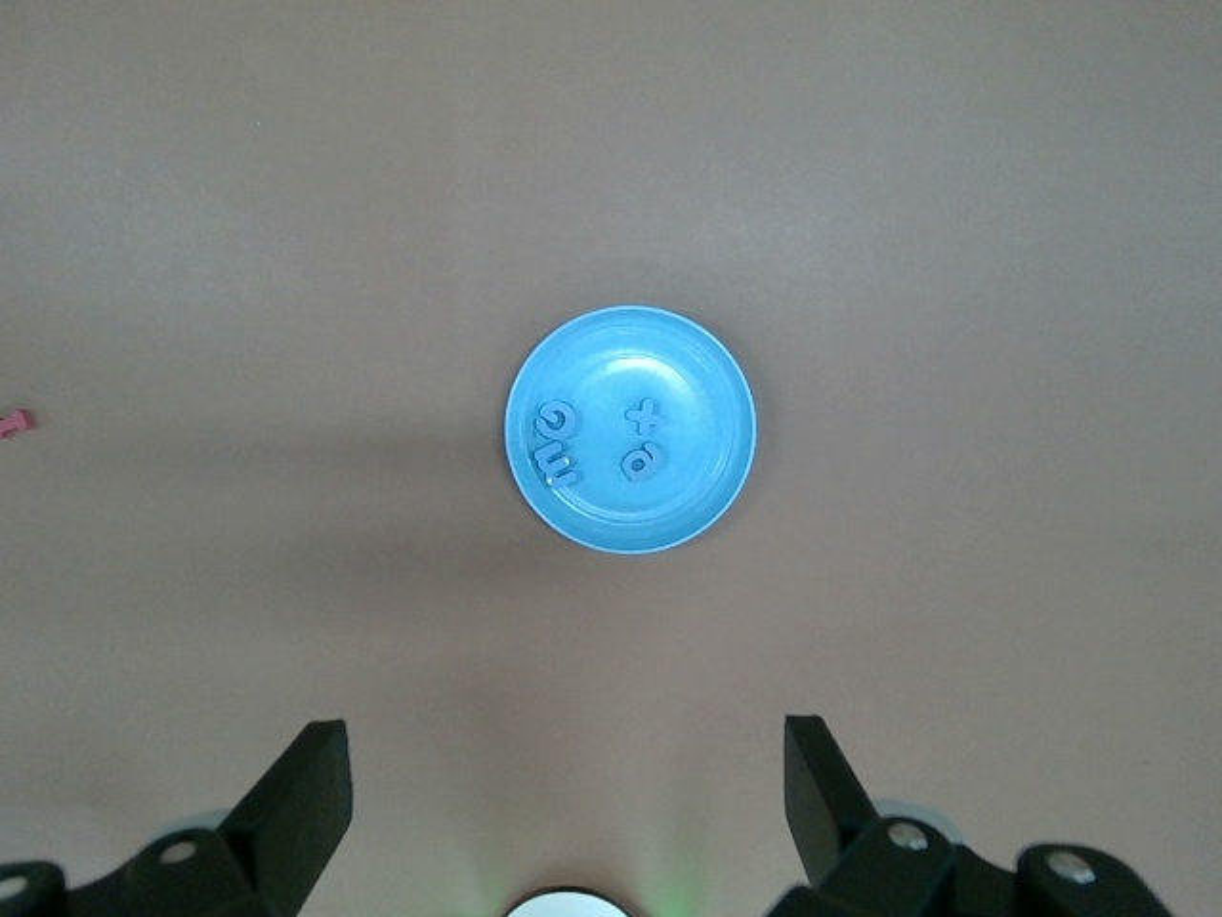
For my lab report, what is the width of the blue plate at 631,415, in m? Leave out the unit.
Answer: 0.196
